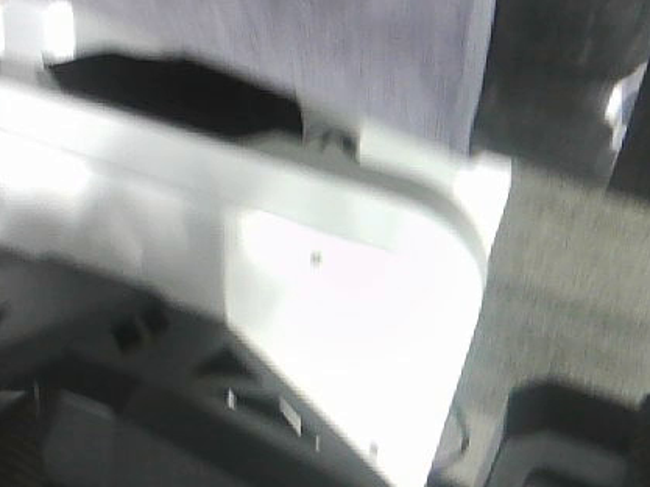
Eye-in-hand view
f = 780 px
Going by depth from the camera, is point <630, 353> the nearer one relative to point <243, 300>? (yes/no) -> No
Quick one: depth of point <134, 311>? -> 49.1 cm
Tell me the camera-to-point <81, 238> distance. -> 53.9 cm
